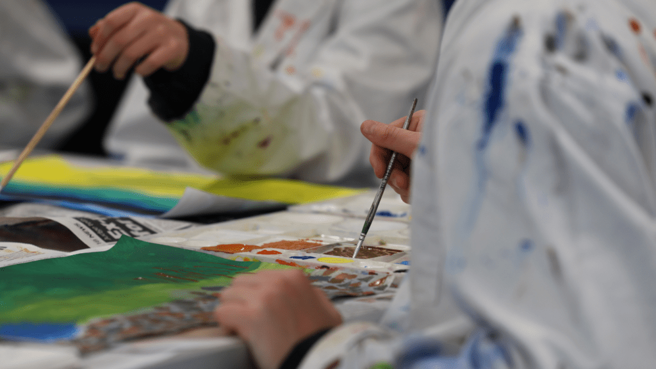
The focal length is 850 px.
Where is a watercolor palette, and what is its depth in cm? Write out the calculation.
Location: (307, 239)
Endpoints: (143, 239), (407, 239)
Span in the image = 407 - 143 = 264 px
True span ~ 27.0 cm
Depth = focal length * true span / span in the image = 850 * 27.0 / 264 = 86.9 cm
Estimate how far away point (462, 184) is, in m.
0.581
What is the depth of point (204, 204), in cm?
96.5
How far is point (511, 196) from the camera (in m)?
0.570
